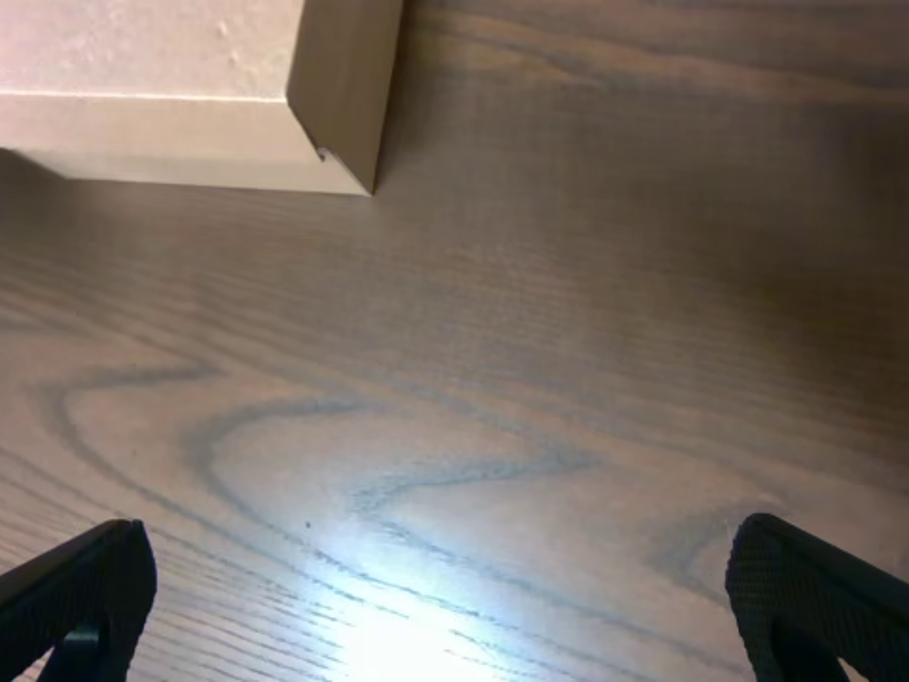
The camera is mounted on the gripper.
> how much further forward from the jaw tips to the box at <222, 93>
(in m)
0.166 m from the fingertips.
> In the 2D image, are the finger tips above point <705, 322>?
No.
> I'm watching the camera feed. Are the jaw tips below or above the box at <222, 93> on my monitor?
In the camera image, the jaw tips are below the box at <222, 93>.
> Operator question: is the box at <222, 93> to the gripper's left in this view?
Yes
